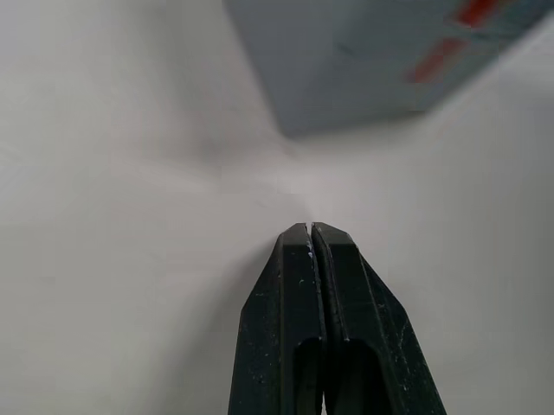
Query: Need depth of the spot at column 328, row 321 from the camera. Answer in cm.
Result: around 6.4 cm
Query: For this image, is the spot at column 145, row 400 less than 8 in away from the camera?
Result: yes
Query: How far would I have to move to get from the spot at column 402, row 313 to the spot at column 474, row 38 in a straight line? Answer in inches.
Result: around 3.1 in
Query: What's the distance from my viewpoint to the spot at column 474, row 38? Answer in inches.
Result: around 3.6 in
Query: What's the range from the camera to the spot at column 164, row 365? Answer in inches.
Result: around 3.4 in
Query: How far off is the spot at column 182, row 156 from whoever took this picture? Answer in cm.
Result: around 10.2 cm
